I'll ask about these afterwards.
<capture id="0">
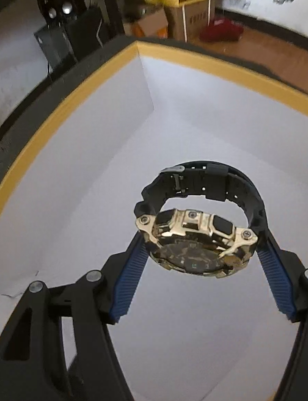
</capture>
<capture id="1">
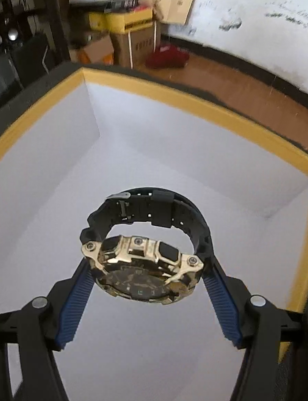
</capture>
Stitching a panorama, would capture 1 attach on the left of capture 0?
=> no
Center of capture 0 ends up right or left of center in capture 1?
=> left
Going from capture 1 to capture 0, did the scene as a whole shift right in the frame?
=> yes
